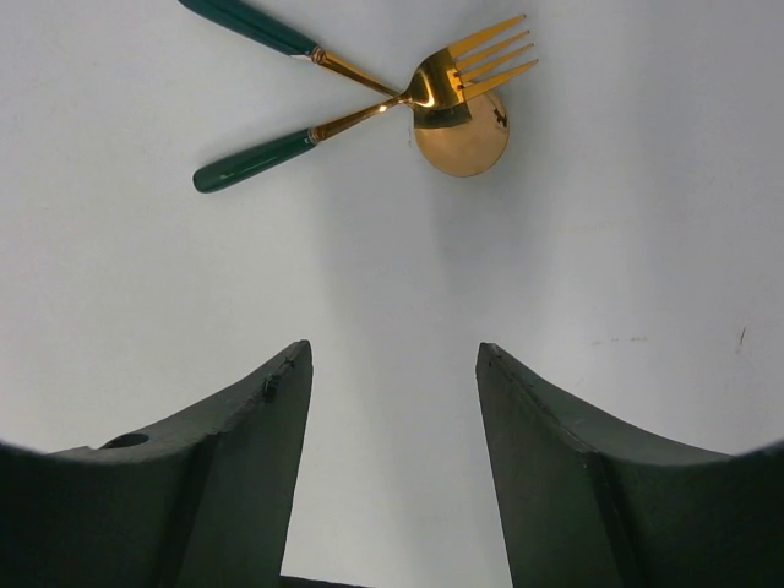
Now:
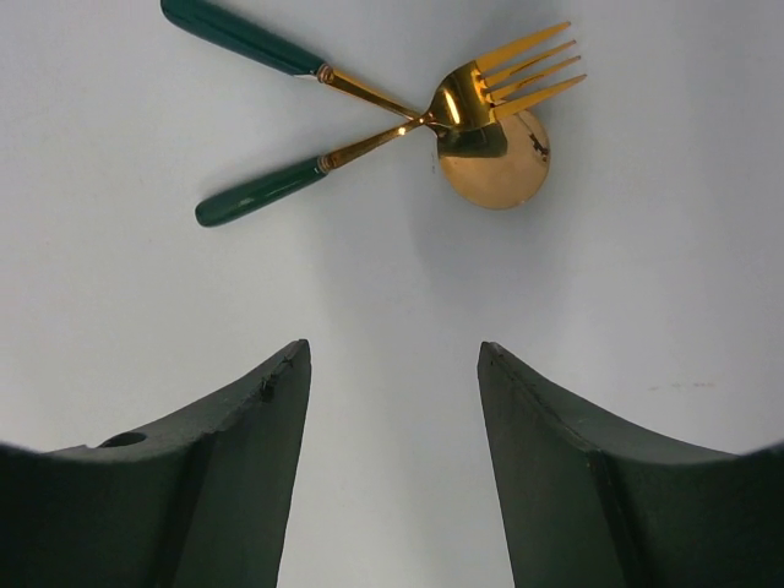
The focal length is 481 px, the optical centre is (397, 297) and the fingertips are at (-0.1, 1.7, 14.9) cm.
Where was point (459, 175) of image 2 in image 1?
[432, 147]
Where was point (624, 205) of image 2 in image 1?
[573, 175]
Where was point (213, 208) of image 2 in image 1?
[210, 175]
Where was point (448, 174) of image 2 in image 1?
[422, 146]
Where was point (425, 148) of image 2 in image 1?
[403, 123]
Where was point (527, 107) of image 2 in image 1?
[490, 88]
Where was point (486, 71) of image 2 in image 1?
[457, 57]
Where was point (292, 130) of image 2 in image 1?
[286, 104]
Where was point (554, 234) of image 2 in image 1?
[514, 202]
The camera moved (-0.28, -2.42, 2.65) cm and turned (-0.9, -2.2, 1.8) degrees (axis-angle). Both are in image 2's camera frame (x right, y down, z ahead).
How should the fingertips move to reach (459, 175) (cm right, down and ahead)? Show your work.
Match in image 1: (432, 147)
Lens distortion: small
With the camera's turn undone = (432, 147) rotated by (0.9, 2.2, -1.8) degrees = (446, 137)
Parallax in y = 137 − 175 = -38 px
Pixels from centre = 137 − 297 = -160 px
Depth = (focal length × move down − pixels from centre × move ahead) ÷ parallax = (481 × (-2.42) − (-160) × 2.65) ÷ (-38) = (-1164.02 − (-424)) ÷ (-38) = -740.02 ÷ (-38) = 19.5 cm
Right of the camera = (x − centre x) × depth ÷ focal length = (459 − 397) × 19.5 ÷ 481 = 2.5 cm
Down from the camera = (y − centre y) × depth ÷ focal length = (175 − 297) × 19.5 ÷ 481 = -4.9 cm
Offset = (right, down, depth) − fingertips = (2.5, -4.9, 19.5) − (-0.1, 1.7, 14.9) = (2.6, -6.6, 4.6) cm
Between the fingers? no
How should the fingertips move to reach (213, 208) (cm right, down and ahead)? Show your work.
Match in image 1: (210, 175)
Lens distortion: small
With the camera's turn undone = (210, 175) rotated by (0.9, 2.2, -1.8) degrees = (226, 174)
Parallax in y = 174 − 208 = -34 px
Pixels from centre = 174 − 297 = -123 px
Depth = (focal length × move down − pixels from centre × move ahead) ÷ parallax = (481 × (-2.42) − (-123) × 2.65) ÷ (-34) = (-1164.02 − (-325.95)) ÷ (-34) = -838.07 ÷ (-34) = 24.6 cm
Right of the camera = (x − centre x) × depth ÷ focal length = (213 − 397) × 24.6 ÷ 481 = -9.4 cm
Down from the camera = (y − centre y) × depth ÷ focal length = (208 − 297) × 24.6 ÷ 481 = -4.6 cm
Offset = (right, down, depth) − fingertips = (-9.4, -4.6, 24.6) − (-0.1, 1.7, 14.9) = (-9.3, -6.3, 9.7) cm
Between the fingers? no
